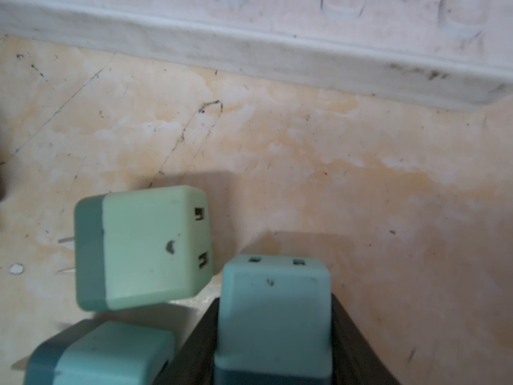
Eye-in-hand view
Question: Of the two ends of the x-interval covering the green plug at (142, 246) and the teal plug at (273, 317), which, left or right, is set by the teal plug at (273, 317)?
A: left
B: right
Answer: B

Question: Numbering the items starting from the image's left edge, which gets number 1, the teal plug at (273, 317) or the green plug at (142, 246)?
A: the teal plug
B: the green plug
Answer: B

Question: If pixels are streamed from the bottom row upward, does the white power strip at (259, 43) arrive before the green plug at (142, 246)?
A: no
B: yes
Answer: A

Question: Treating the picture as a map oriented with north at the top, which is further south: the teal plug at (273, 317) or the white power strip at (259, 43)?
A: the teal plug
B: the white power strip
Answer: A

